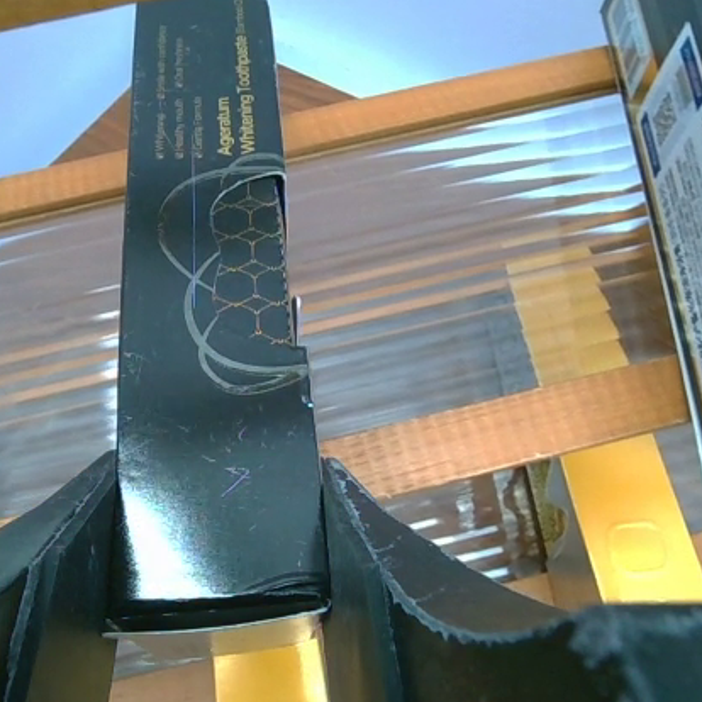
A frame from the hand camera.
Input: What is the distance between the camera and the black carton at (699,22)? No need to be exact. Tell me briefly.
Output: It's about 18 cm away.
Input: How far do I shift left or right to line up with the black carton at (699,22)? No need to be exact. Tell me briefly.
Output: I'd say 13 cm right.
